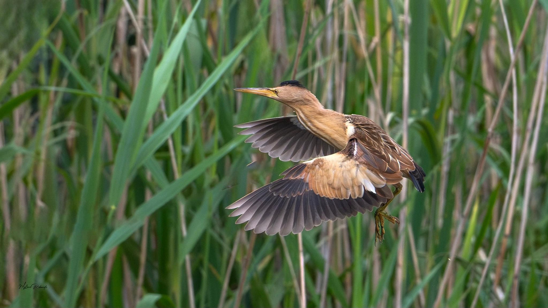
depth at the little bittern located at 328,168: 40.6 inches
